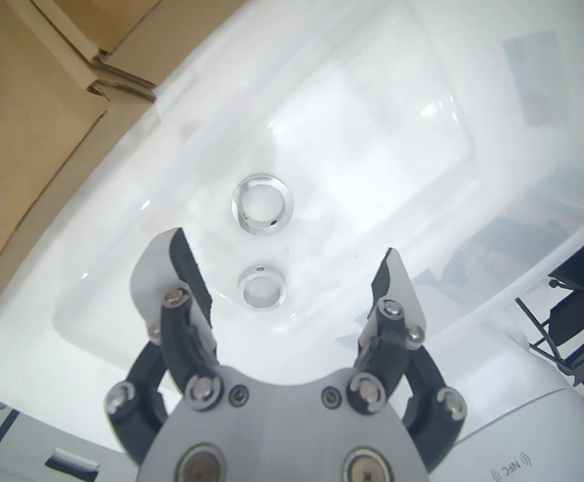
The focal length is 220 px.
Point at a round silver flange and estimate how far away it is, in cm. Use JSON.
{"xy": [276, 223], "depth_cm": 18.9}
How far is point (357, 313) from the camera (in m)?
0.256
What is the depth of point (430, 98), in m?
0.168
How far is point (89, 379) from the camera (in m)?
0.265
